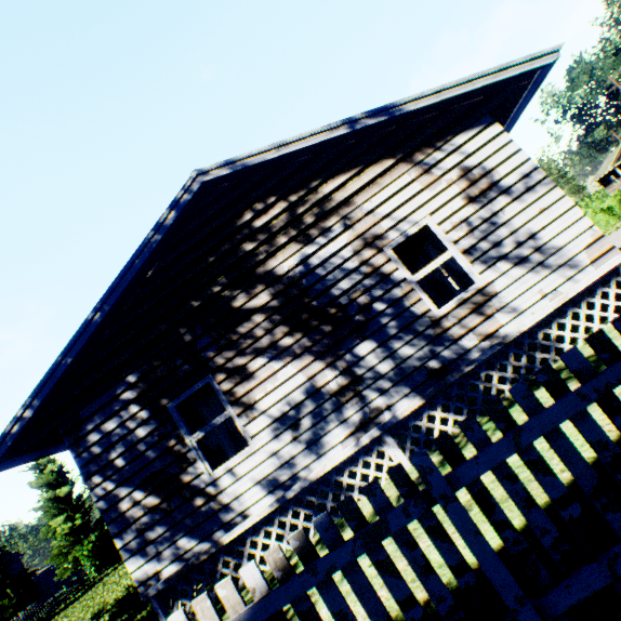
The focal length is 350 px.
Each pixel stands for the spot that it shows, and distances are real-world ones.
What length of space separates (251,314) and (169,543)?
14.2 ft

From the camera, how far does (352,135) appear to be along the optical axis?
6556 mm

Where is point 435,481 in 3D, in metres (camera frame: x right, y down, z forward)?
(0.75, 1.03, 2.08)

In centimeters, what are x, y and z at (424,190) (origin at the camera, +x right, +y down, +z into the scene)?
(214, -224, 639)

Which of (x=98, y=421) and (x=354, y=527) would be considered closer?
(x=354, y=527)

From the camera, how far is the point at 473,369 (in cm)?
594

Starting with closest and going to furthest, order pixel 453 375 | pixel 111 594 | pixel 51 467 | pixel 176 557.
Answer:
pixel 453 375
pixel 176 557
pixel 111 594
pixel 51 467

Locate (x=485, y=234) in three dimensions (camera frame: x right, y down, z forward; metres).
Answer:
(3.14, -1.38, 6.12)

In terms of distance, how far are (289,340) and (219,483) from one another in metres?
2.83

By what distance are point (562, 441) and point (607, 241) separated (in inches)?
218

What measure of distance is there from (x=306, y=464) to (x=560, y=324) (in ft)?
20.3

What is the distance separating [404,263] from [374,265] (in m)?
8.05

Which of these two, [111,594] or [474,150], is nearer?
[474,150]

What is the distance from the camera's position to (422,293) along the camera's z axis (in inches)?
242

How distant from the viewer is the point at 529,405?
83.6 inches

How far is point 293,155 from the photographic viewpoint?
6.68m

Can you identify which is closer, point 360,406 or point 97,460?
point 360,406

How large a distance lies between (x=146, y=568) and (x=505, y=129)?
11.4 m

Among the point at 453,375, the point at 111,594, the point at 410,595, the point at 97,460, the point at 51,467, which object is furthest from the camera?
the point at 51,467

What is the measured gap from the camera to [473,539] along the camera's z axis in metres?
2.01

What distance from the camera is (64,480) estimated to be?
32.3 meters

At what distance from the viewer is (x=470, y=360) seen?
5822 millimetres

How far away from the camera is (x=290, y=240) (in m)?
6.67
